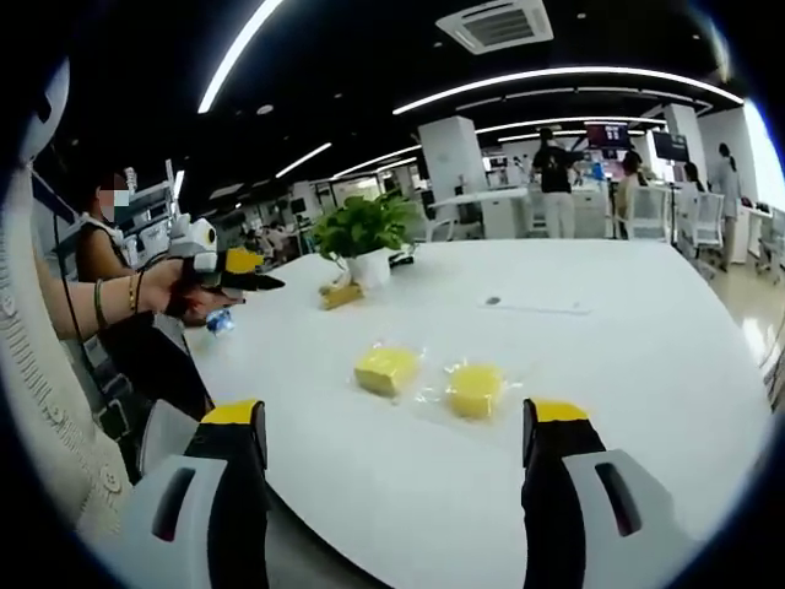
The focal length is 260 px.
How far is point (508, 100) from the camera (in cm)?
396.5
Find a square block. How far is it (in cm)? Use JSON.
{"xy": [386, 367], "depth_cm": 42.2}
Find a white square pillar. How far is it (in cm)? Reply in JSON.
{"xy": [448, 160], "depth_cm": 509.2}
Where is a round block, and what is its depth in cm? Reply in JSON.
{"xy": [475, 388], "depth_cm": 33.0}
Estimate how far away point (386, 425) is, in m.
0.35
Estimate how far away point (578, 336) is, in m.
0.40
